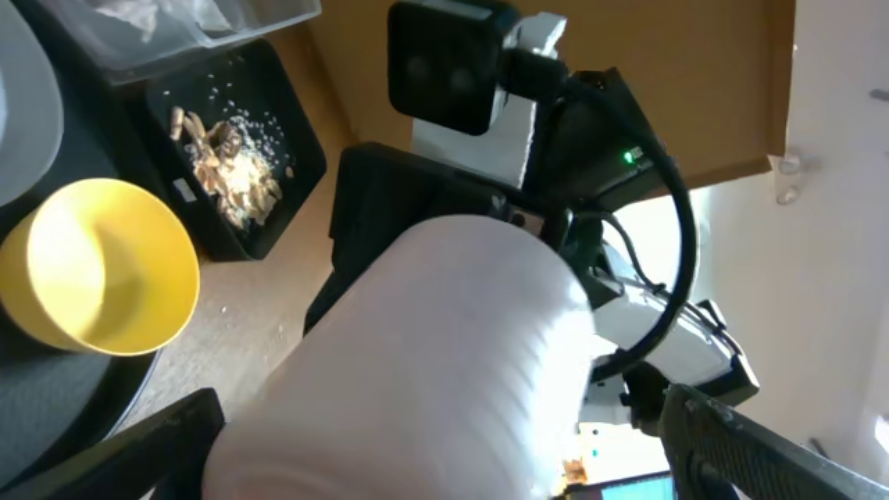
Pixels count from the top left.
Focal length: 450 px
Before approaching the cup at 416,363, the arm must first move 0.5 cm to the left and 1.6 cm up.
